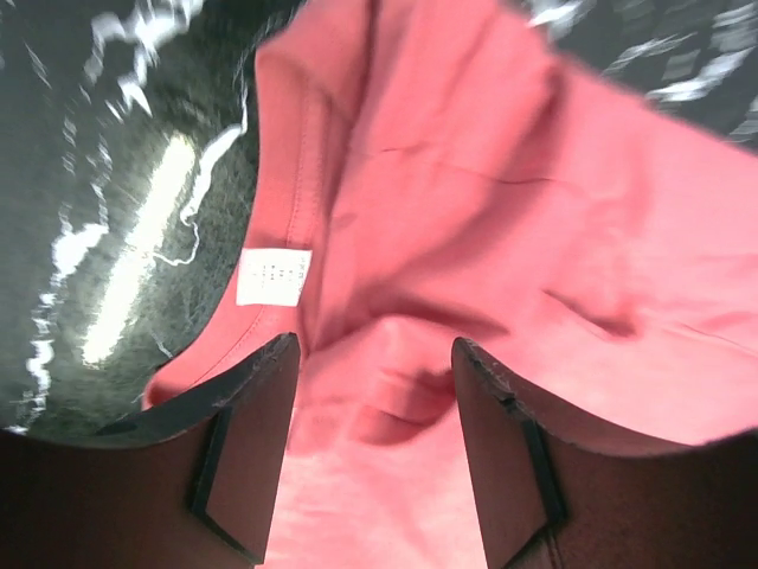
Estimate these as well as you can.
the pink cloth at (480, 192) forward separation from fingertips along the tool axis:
0.089 m.
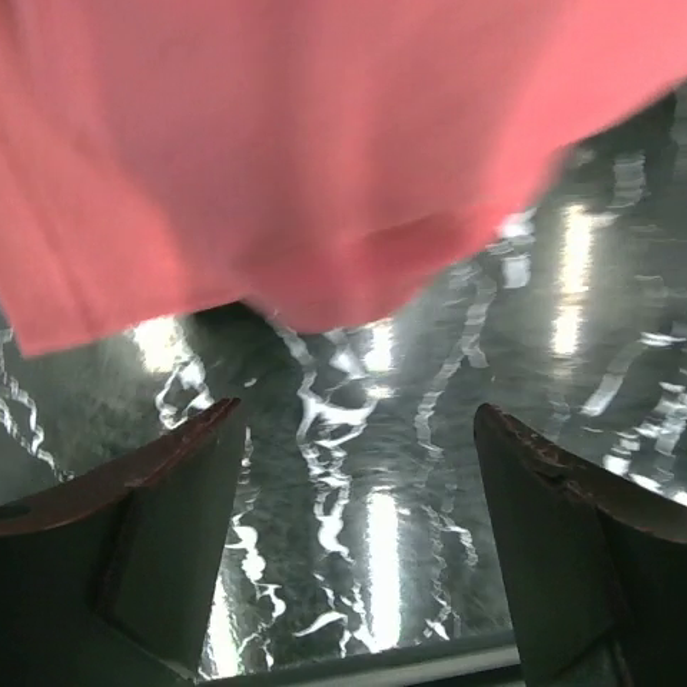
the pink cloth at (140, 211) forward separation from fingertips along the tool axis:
0.051 m.
